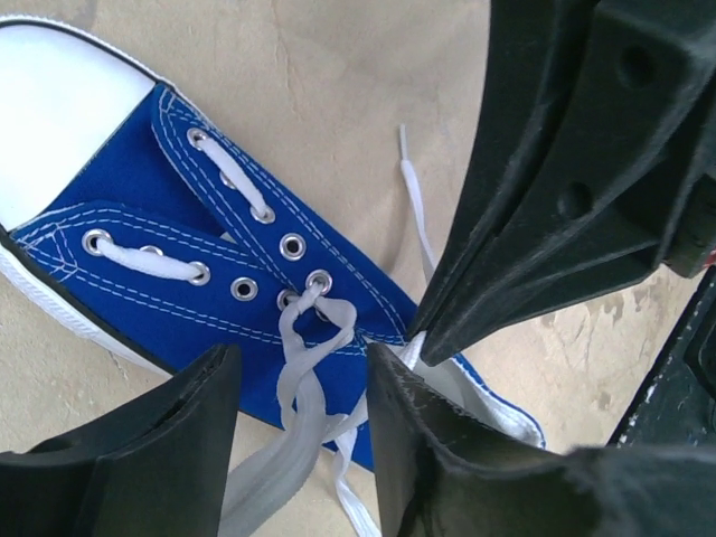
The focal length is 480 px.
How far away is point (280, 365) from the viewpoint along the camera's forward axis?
0.596ft

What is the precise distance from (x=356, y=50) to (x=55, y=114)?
15.3 cm

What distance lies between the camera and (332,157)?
23.8 centimetres

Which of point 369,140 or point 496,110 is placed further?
point 369,140

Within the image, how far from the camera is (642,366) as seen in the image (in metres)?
0.357

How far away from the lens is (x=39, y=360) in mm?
172

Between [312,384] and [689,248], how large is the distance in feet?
0.385

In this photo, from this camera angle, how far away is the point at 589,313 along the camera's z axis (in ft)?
1.080

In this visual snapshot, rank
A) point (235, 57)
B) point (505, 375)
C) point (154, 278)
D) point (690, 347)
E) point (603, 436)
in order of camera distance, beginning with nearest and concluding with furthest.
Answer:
point (154, 278) < point (235, 57) < point (505, 375) < point (603, 436) < point (690, 347)

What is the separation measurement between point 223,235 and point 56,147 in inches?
2.32

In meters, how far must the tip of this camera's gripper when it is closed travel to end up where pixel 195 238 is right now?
0.055

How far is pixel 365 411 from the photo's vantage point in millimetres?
184

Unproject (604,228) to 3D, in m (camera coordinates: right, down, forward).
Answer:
(0.071, -0.011, 0.143)

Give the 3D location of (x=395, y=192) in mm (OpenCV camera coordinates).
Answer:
(19, -40, 256)

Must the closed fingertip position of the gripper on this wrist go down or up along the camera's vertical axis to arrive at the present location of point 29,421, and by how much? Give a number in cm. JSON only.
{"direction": "down", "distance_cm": 3.1}

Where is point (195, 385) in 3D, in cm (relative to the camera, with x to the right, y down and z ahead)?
(-3.5, 2.5, 10.2)

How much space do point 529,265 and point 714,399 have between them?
357 millimetres

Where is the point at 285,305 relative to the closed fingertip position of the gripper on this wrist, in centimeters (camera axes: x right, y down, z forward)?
(-0.9, -1.3, 2.8)

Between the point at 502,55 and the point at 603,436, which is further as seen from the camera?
the point at 603,436

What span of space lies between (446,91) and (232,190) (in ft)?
0.543

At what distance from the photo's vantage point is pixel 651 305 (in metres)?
0.365

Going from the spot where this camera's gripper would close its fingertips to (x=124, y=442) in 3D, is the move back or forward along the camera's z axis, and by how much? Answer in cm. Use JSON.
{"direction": "back", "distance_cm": 7.7}

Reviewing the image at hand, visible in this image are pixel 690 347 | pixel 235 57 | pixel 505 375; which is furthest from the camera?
pixel 690 347

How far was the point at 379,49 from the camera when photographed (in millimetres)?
255

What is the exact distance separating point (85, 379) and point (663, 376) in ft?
1.247

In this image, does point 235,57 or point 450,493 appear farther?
point 235,57

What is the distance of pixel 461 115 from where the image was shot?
28.1cm
